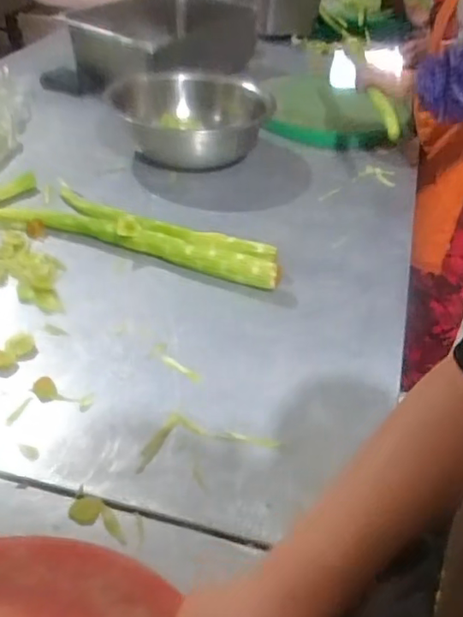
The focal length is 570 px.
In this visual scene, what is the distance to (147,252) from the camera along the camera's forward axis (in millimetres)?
948

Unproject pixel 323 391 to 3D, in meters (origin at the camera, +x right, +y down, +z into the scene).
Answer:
(0.117, 0.106, 0.712)

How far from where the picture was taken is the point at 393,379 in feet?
2.38

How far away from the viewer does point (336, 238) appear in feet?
3.35

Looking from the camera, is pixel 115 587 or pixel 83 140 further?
pixel 83 140

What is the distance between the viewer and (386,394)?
70.1cm

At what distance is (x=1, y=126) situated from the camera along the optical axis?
4.158 feet

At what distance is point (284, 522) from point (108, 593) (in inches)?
7.51

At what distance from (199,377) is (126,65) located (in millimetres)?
1019

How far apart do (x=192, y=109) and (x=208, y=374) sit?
2.753 feet

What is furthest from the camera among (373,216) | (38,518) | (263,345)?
(373,216)

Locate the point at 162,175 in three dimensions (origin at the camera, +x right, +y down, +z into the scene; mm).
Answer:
(-142, -269, 1216)

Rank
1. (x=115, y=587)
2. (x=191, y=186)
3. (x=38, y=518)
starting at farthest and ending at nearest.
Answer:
(x=191, y=186)
(x=38, y=518)
(x=115, y=587)

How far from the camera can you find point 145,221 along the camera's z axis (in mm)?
960

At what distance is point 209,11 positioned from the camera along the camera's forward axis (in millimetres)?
1822

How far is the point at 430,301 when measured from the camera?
62.85 inches

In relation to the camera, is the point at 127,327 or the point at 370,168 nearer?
the point at 127,327

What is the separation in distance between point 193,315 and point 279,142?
69.9 cm

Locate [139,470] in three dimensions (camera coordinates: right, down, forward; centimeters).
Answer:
(-9.9, 17.4, 59.9)

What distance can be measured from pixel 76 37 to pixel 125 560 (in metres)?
1.33

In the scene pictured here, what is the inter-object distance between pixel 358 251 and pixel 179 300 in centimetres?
33.3

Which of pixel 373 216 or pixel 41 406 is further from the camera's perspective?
pixel 373 216

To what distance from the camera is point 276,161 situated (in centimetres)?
133.9
